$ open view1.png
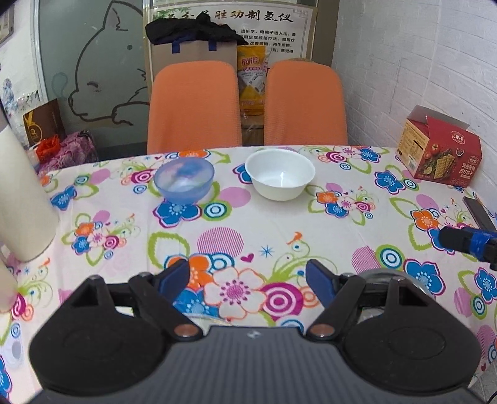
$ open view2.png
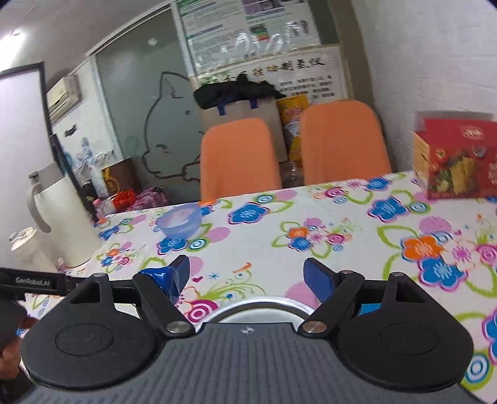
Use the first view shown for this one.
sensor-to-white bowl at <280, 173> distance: 43.0 centimetres
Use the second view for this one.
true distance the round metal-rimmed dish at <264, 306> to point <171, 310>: 18.0 centimetres
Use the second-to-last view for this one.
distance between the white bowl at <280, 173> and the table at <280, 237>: 14.4 centimetres
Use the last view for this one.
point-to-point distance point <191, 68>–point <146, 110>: 49.7 centimetres
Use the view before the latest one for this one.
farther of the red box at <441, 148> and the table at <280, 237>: the red box
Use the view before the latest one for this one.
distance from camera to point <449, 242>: 32.4 centimetres
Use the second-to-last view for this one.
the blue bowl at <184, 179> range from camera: 40.4 centimetres
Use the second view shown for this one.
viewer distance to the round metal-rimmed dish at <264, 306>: 22.5 centimetres
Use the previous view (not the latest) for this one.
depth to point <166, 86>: 76.6 centimetres
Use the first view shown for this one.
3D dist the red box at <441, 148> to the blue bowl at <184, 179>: 57.6 centimetres
